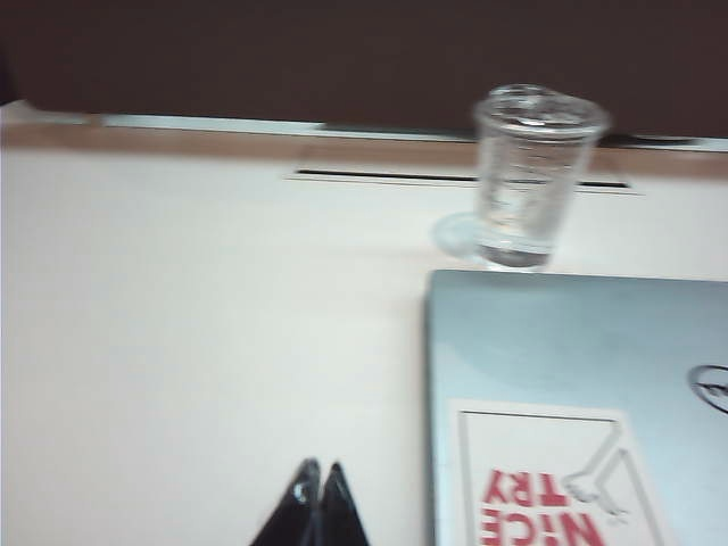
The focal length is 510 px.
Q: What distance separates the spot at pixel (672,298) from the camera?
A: Estimated at 35.7 centimetres.
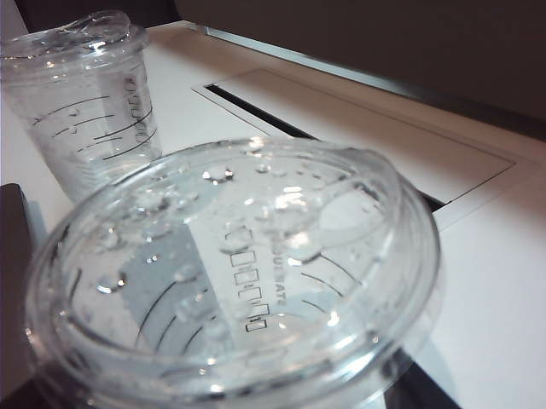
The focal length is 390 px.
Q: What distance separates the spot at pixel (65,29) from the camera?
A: Estimated at 24.9 centimetres.
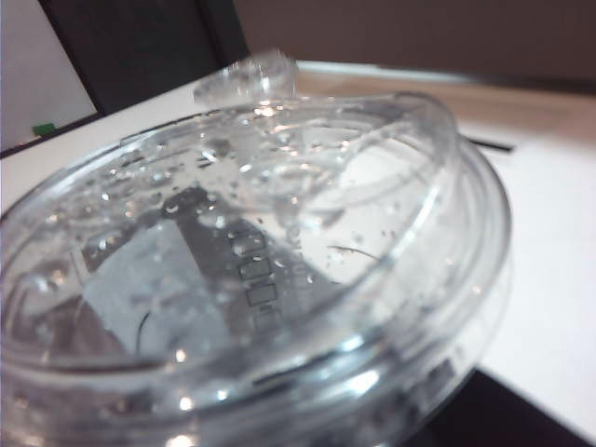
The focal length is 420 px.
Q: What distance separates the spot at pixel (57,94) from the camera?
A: Estimated at 240.1 centimetres.
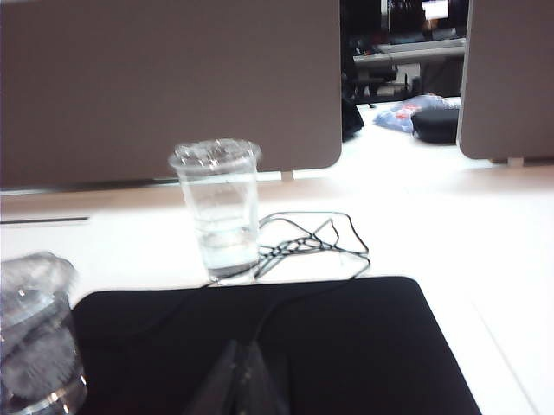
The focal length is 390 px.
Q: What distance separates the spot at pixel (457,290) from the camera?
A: Estimated at 39.3 centimetres.
